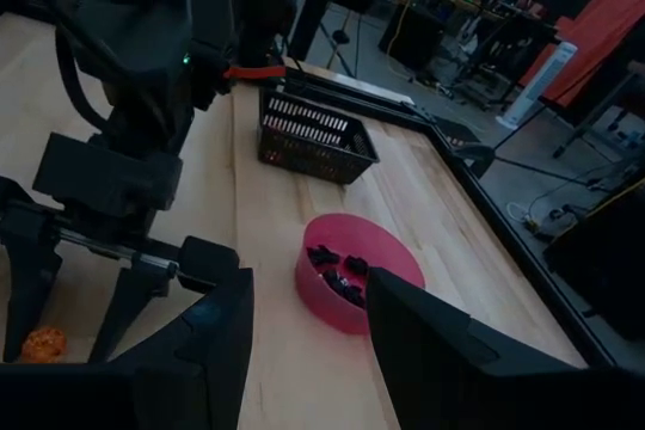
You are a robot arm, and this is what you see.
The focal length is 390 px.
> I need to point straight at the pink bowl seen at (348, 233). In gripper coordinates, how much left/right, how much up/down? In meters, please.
right by 0.066 and down by 0.100
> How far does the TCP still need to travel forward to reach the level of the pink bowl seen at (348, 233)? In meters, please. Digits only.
0.268
